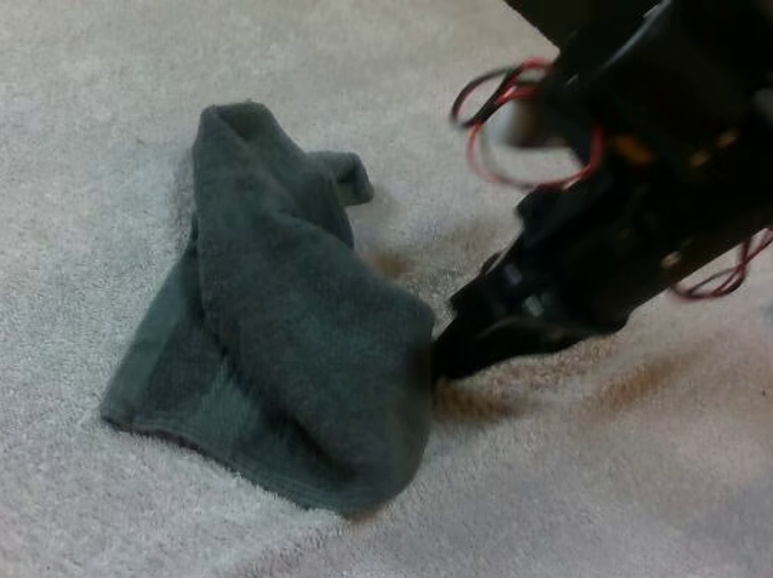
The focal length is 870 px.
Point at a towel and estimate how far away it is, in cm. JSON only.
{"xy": [279, 357], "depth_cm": 39.3}
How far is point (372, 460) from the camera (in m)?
0.384
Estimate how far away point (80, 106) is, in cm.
48.5
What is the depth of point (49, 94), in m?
0.482
